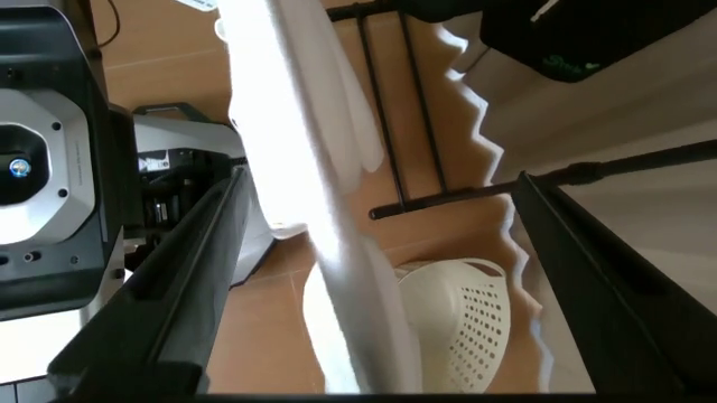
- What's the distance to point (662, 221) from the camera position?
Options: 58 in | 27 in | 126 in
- 27 in
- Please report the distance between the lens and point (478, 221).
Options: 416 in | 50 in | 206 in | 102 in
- 50 in
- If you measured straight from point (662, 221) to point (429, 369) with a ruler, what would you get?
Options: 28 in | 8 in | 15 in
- 28 in
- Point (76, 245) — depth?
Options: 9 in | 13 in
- 13 in
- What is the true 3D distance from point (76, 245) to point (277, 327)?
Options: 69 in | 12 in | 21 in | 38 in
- 38 in
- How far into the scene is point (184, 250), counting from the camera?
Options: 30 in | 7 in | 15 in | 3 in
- 3 in
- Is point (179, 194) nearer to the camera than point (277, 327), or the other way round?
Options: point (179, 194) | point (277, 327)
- point (179, 194)
